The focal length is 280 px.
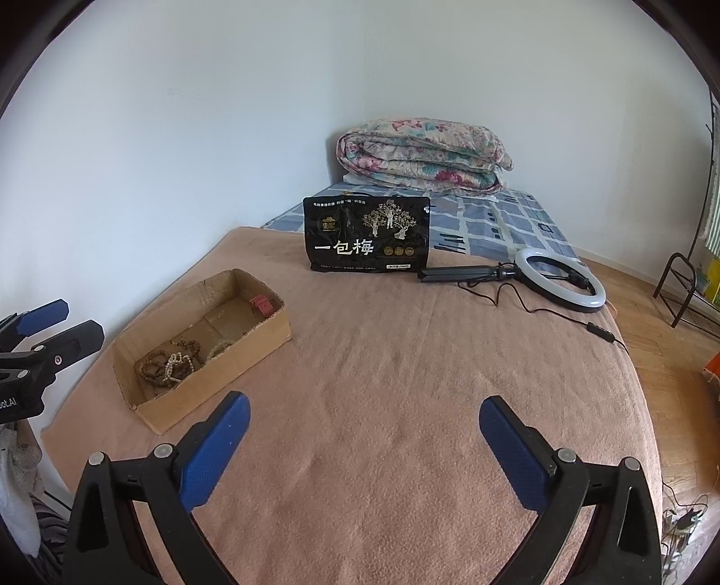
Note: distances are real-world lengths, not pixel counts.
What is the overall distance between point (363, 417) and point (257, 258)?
0.454 meters

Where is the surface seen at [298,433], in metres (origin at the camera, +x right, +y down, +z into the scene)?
(-0.071, 0.135, 0.282)

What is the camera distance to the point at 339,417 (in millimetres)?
301

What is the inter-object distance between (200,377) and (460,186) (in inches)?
44.69

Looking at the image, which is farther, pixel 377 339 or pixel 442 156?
pixel 442 156

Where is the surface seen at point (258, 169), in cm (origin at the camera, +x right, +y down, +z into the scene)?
(-31.6, -43.4, 71.7)

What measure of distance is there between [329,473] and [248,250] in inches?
21.58

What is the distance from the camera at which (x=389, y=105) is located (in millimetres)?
1248

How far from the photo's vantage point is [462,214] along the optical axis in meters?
0.875

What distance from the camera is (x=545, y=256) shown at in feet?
1.973

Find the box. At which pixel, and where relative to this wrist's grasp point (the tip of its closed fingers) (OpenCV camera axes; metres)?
(218, 371), offset (-0.179, 0.036, 0.175)

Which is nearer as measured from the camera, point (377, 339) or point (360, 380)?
point (360, 380)

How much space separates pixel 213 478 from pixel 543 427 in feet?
1.150

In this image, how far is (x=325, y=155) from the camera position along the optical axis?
106.2 centimetres

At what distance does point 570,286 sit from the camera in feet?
1.663

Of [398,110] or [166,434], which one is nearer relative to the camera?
[166,434]

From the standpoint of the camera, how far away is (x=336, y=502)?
223 millimetres

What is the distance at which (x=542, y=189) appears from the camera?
124.7 cm
